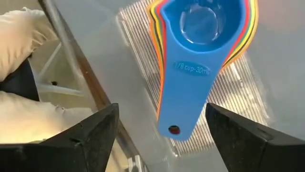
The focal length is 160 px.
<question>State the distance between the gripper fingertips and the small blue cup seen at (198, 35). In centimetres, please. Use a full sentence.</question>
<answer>From the end effector fingertips to the small blue cup seen at (198, 35) it is 5.5 centimeters.</answer>
